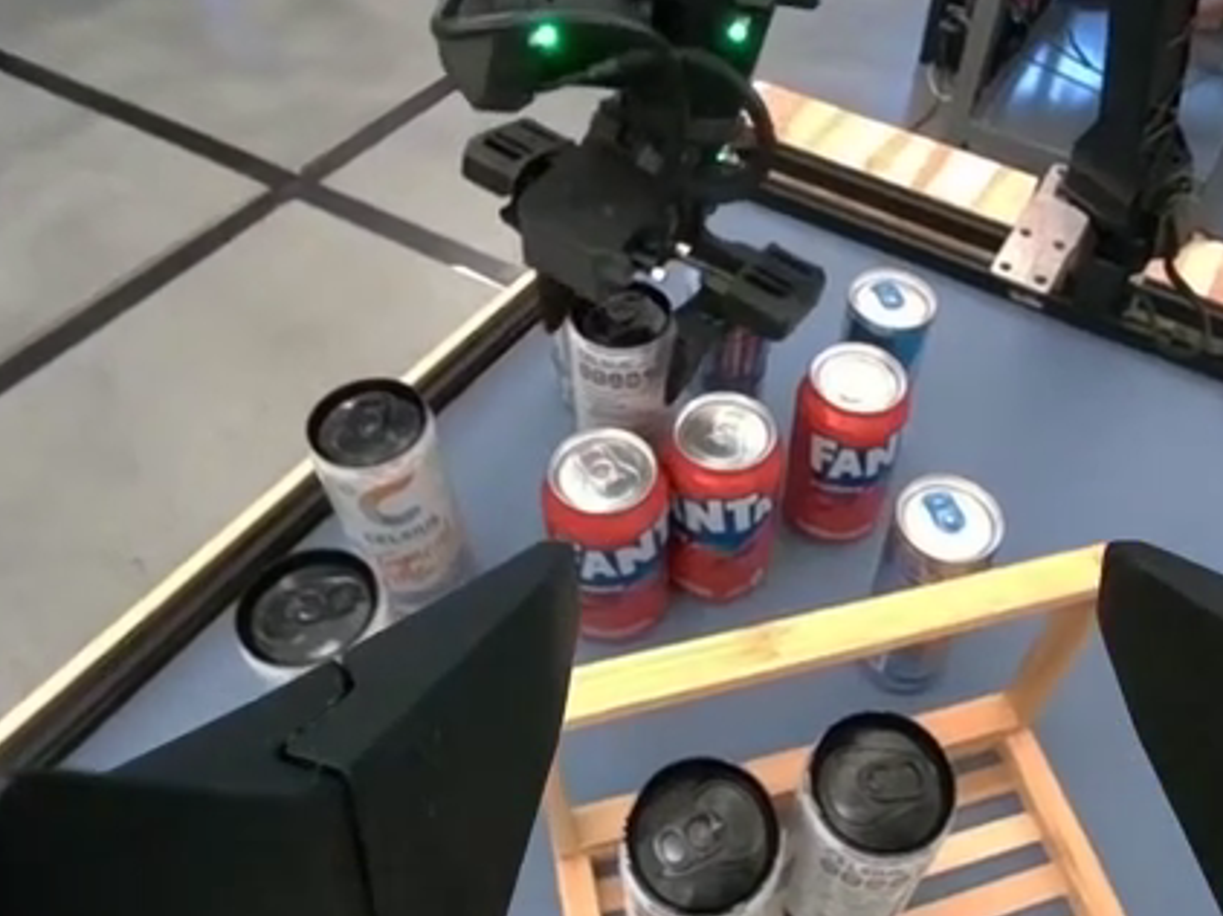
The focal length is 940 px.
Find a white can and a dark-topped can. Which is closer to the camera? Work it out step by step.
White can: pixel (369, 424), depth ≈ 43.9 cm
Dark-topped can: pixel (876, 792), depth ≈ 33.8 cm
Compare the depths: 33.8 < 43.9
Answer: dark-topped can
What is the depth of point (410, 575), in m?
0.478
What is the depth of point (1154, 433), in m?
0.688
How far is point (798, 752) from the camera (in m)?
0.478
